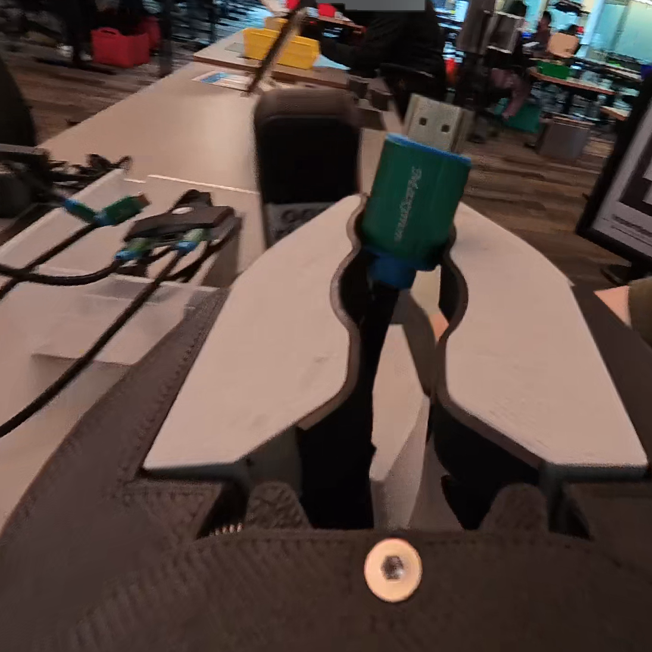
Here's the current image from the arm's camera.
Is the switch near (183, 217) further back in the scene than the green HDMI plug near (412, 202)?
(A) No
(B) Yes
B
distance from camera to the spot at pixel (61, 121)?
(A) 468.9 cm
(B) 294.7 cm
B
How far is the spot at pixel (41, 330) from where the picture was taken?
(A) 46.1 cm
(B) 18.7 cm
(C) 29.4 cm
A
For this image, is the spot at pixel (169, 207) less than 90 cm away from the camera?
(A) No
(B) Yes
B
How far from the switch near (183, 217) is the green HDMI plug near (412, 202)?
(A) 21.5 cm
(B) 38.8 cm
B
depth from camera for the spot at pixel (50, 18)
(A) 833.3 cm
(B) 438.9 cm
B
